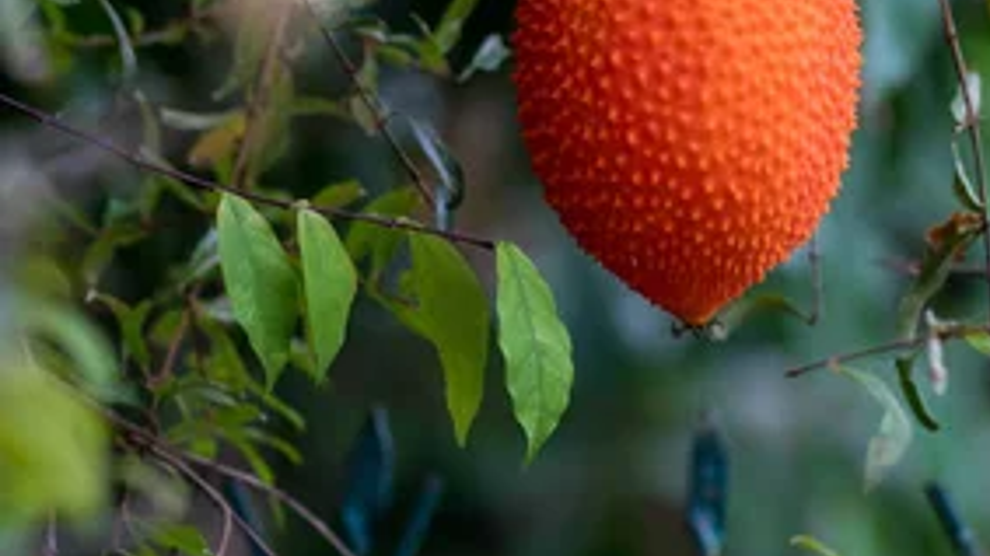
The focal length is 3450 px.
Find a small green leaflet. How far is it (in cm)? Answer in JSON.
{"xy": [533, 347], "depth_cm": 83.3}
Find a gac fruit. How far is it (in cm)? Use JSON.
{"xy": [687, 57], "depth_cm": 85.2}
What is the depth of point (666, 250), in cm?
86.4
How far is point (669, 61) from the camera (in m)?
0.853
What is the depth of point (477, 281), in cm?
84.8
